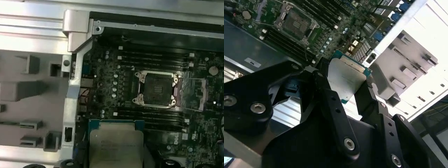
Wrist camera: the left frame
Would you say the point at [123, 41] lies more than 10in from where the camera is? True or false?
True.

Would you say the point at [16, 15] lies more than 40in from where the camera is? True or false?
False.

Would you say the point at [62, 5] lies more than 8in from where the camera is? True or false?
True.

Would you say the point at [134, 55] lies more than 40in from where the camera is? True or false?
False.

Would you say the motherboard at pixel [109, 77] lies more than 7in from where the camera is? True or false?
True.

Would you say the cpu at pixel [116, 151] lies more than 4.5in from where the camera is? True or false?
True.

